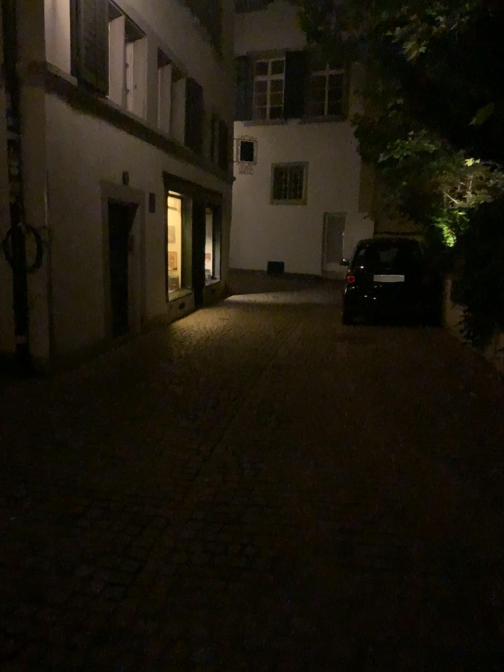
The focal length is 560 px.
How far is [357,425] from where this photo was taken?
4.57 metres

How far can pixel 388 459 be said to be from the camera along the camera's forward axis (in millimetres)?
3857

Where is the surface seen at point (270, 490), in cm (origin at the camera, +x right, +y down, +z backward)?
(12, 98, -339)

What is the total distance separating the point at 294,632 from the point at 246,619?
0.63 feet

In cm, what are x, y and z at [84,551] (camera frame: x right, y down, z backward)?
(-80, 107, -269)

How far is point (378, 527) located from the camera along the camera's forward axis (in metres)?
2.96

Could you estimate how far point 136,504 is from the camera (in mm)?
3180

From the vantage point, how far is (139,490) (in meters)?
3.34

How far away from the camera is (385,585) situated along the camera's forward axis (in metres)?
2.47

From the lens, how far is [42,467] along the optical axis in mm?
3580

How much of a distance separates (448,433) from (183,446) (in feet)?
6.74

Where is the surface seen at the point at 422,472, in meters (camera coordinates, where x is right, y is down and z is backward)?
(1.12, 0.93, -3.64)

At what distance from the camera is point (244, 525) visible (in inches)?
118

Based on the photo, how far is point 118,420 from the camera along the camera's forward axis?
4527 millimetres
